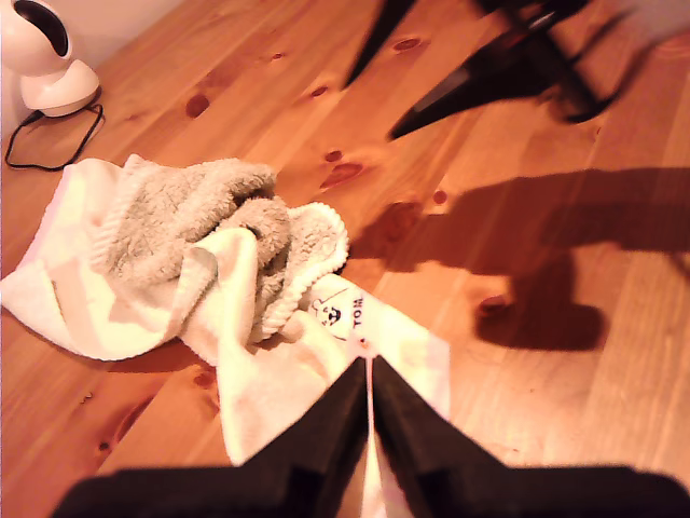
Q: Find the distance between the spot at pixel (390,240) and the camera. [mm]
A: 354 millimetres
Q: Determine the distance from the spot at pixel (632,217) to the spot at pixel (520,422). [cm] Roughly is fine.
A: 16 centimetres
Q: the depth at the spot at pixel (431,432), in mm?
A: 89 millimetres
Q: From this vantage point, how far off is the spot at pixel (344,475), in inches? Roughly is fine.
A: 4 inches
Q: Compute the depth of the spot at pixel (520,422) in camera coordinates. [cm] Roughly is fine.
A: 26 centimetres
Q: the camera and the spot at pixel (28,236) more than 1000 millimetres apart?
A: no
